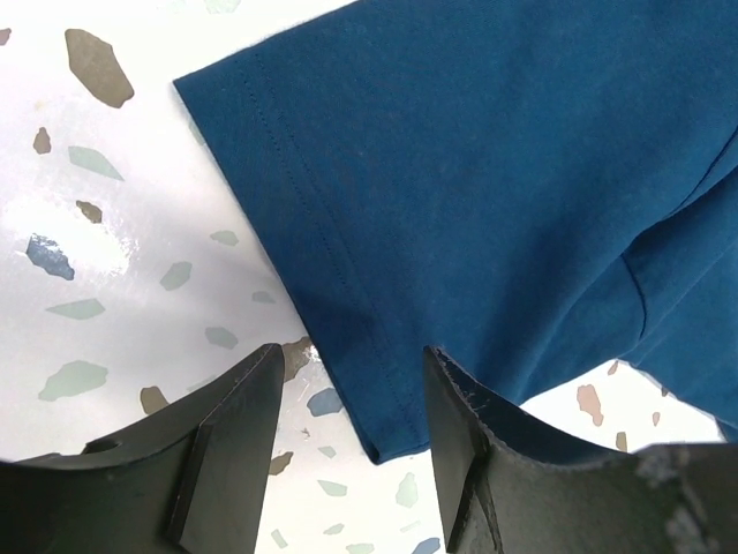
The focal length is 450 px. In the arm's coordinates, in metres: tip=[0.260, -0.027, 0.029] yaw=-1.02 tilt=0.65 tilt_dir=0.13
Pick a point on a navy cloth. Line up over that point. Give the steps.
Navy cloth: at (496, 184)
Going straight down, the gripper lands at: (336, 332)
Gap right in the image ≈ 0.064 m
Gap up in the image ≈ 0.054 m
Image right, in the arm's axes = (cos(yaw), sin(yaw)) = (cos(-1.02), sin(-1.02)) = (0.523, -0.852)
Image up, in the arm's axes = (-sin(yaw), cos(yaw)) = (0.852, 0.523)
Move = gap right * image right + gap up * image up = 0.064 * (0.523, -0.852) + 0.054 * (0.852, 0.523) = (0.079, -0.026) m
Target = tip + move = (0.260, -0.027) + (0.079, -0.026) = (0.339, -0.053) m
Length of the move = sqrt(0.079^2 + (-0.026)^2) = 0.083 m
Lined up before moving (within 0.02 m)? 0.083 >= 0.02, so no
